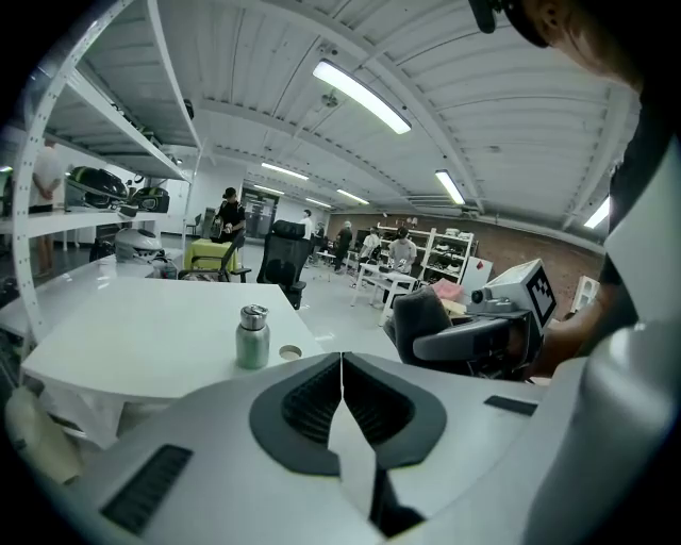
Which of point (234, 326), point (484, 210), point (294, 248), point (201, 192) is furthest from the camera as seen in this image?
point (201, 192)

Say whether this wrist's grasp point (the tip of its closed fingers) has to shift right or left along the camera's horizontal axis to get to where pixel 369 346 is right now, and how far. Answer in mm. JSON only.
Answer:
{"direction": "right", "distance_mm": 352}

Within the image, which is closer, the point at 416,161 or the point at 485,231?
the point at 416,161

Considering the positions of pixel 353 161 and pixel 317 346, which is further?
pixel 353 161

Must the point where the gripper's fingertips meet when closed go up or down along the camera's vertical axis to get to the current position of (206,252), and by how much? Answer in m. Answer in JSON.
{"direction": "up", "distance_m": 0.356}

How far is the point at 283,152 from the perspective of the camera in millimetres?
3230

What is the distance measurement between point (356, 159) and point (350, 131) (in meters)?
0.80

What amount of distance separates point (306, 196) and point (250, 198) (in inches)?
81.11

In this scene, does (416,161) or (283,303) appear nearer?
(283,303)

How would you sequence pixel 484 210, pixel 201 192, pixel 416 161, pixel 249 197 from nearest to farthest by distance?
pixel 416 161, pixel 484 210, pixel 201 192, pixel 249 197

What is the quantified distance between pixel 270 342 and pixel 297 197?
618.3 cm

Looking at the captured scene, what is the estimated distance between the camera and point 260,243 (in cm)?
549.8

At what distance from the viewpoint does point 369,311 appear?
9.030 feet

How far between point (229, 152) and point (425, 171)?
4.80 m

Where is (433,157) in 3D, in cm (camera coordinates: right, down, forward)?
(162.0, -202.1, 216.7)

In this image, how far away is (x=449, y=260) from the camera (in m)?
3.50

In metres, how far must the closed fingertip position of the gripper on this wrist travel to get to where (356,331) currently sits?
2.08

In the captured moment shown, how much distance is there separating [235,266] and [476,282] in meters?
4.55

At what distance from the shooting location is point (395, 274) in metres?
2.36

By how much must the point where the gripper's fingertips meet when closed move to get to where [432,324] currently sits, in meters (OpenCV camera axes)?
(0.081, -0.006, 0.027)

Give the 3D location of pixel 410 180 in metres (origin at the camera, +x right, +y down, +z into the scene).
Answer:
(1.670, -2.218, 3.294)

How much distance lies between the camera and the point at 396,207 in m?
4.79

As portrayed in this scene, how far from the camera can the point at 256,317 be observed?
0.28 meters

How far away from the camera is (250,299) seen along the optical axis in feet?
2.00

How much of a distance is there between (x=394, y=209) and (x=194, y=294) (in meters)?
5.39

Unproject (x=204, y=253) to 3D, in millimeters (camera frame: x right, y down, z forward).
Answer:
(-1855, -287, 1843)

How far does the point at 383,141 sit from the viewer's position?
87.21 inches
